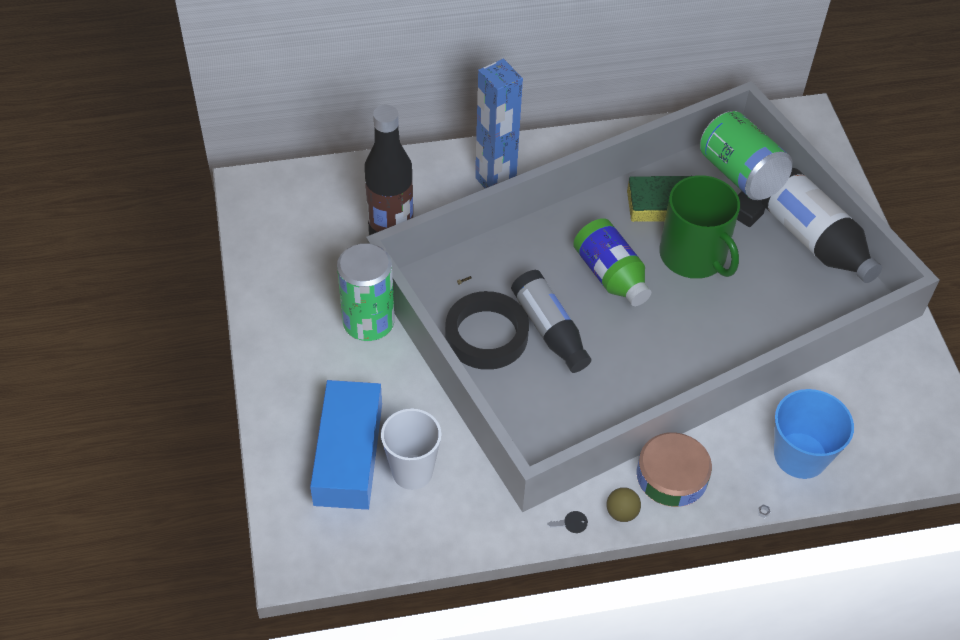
What's the camera depth reading for the can @ (x=674, y=469) (m)?
1.58 m.
What's the camera's distance to the bottle @ (x=551, y=319) (m)?
1.69 m.
Has the box @ (x=347, y=445) got more than 0.65 m of space between it and the camera? Return a boolean.
True
Who's farther from the camera here, the surface at (x=581, y=475) or the surface at (x=131, y=273)?
The surface at (x=131, y=273).
Give an estimate of the distance between the bottle @ (x=551, y=319) and the surface at (x=685, y=557). Give it in m.
0.77 m.
From the camera, how far is the surface at (x=846, y=457) (m)?
1.64 m.
